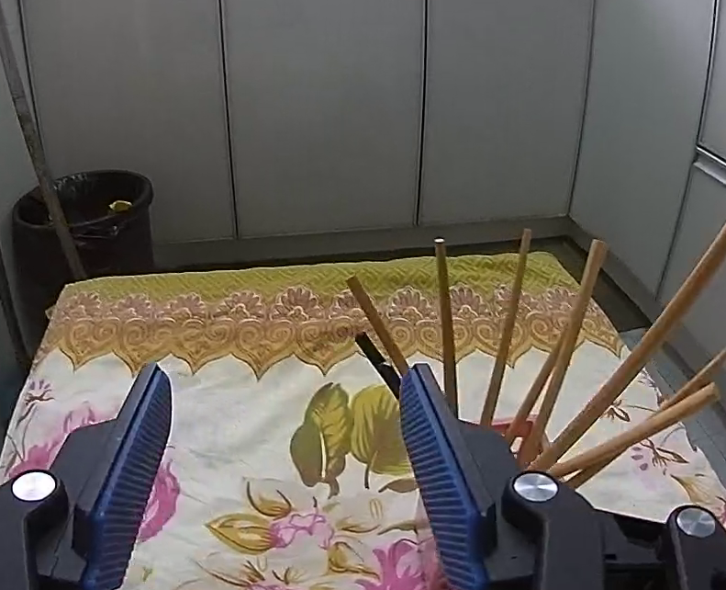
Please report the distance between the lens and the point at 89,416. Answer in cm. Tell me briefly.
Somewhere near 43.9 cm.
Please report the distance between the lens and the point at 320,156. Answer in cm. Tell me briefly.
Somewhere near 114.4 cm.
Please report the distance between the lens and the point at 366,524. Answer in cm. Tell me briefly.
Somewhere near 39.4 cm.
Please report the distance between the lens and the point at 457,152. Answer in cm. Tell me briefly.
Somewhere near 120.5 cm.
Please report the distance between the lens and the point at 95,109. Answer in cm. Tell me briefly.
Somewhere near 98.2 cm.
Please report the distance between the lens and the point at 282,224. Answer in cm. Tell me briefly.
Somewhere near 121.3 cm.
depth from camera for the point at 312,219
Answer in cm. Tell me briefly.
It's 122.2 cm away.
